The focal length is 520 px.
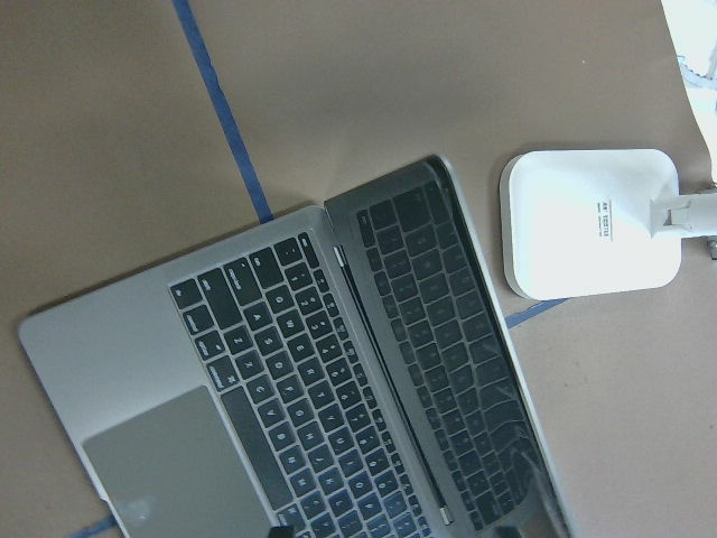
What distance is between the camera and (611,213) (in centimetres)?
43.8

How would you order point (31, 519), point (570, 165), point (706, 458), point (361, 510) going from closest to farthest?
point (31, 519), point (361, 510), point (570, 165), point (706, 458)

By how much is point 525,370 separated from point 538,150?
7.30 inches

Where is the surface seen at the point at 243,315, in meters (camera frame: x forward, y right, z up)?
(0.368, -0.081, -0.031)

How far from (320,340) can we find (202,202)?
129 mm

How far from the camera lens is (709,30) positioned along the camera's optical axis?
536 millimetres

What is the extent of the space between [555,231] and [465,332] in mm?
232

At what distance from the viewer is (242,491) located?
37.1 cm

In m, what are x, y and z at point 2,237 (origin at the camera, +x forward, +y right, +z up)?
(0.326, -0.223, 0.022)

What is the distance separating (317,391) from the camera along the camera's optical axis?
1.259 feet

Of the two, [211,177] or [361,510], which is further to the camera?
[361,510]

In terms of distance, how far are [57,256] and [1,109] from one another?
96 mm

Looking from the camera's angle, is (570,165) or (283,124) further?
(570,165)

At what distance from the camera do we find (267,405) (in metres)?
0.373

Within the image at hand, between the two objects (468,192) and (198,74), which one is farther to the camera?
(468,192)

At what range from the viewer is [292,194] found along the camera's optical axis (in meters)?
0.378

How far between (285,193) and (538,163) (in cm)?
20.5

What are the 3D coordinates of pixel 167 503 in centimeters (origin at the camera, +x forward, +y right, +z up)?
(35.7, -13.1, -15.9)

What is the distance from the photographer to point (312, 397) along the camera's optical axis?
38.3 cm

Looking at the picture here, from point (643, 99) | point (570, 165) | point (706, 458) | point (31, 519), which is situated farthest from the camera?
point (706, 458)

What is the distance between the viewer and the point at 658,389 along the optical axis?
48.4cm

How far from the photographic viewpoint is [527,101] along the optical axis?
431mm
